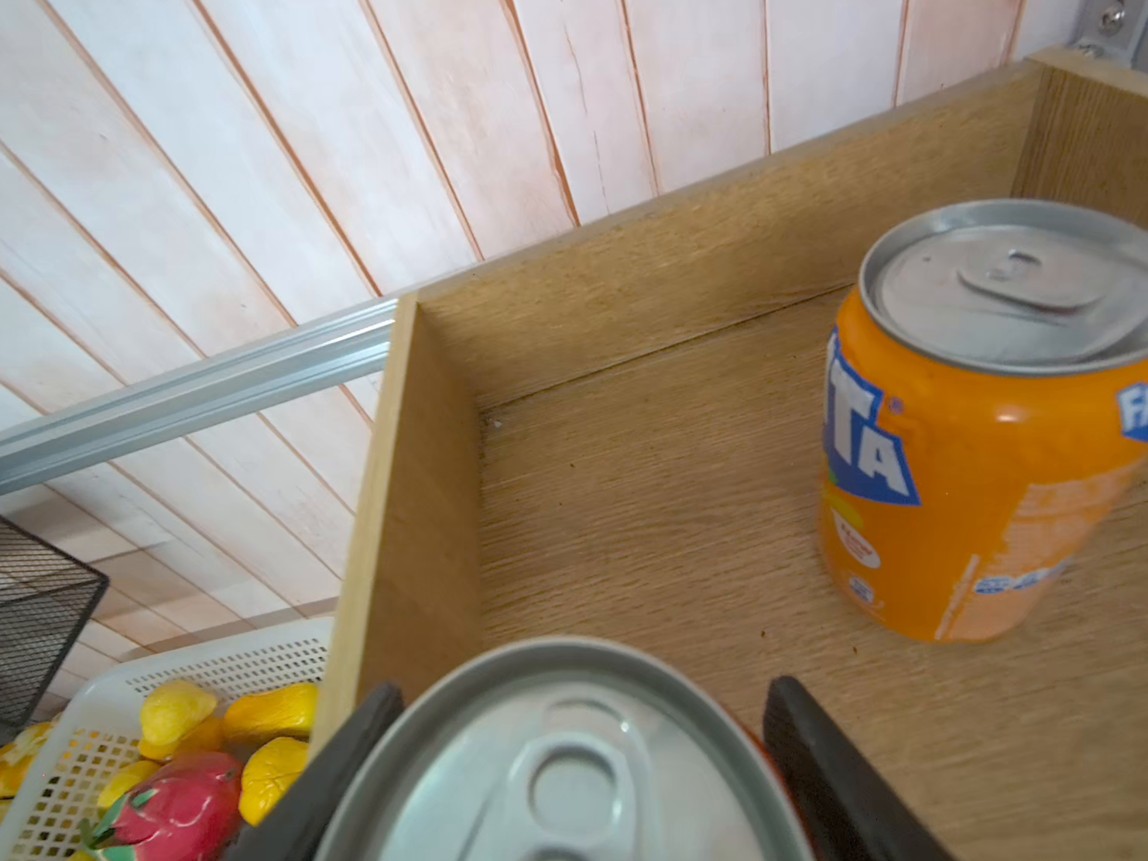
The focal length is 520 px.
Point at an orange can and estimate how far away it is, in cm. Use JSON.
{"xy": [996, 440], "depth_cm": 10.2}
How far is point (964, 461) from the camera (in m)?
0.107
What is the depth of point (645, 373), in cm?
28.9
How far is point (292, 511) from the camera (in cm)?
48.1
